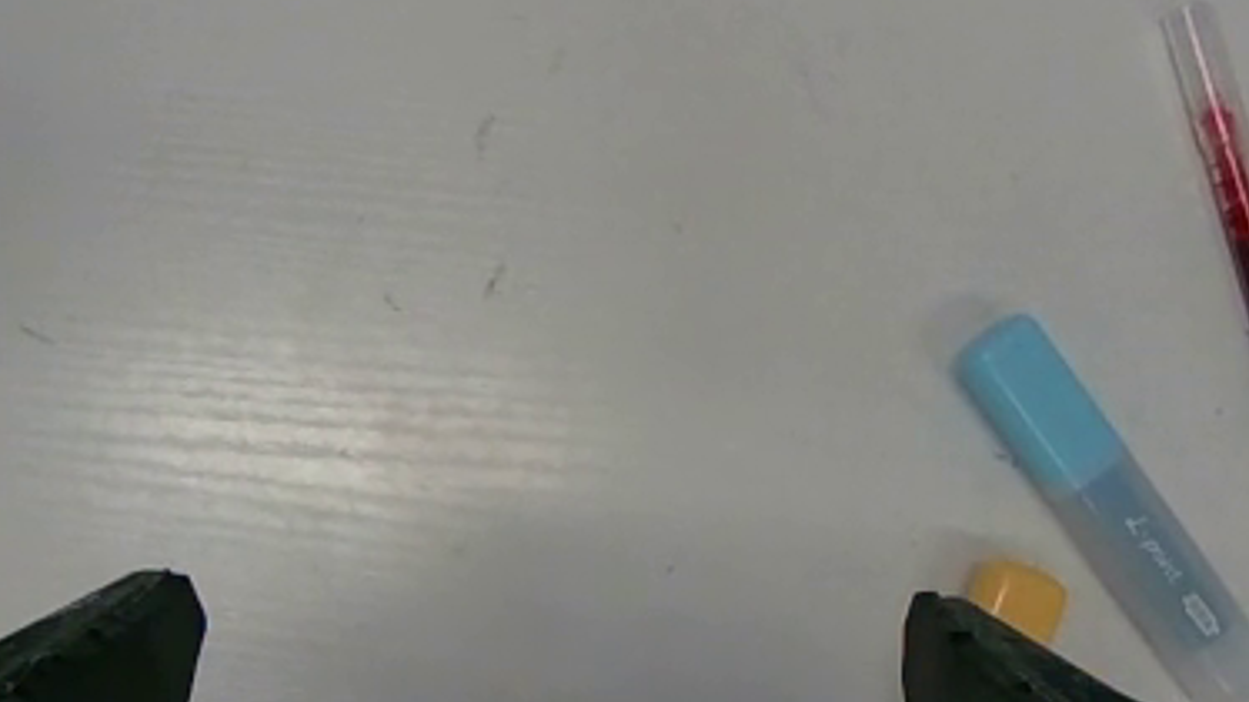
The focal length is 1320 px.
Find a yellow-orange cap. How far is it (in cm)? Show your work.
Position in the image: (1013, 590)
Opposite edges: (975, 567), (1060, 619)
Apparent size = √((1060 - 975)² + (619 - 567)²) = 100 px
Real size ≈ 2.5 cm
Depth = focal length × real size / apparent size = 1320 × 2.5 / 100 = 33.0 cm
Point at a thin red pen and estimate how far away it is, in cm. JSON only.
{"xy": [1190, 28], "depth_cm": 35.7}
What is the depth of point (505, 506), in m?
0.338
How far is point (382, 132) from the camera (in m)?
0.339
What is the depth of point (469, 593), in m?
0.336
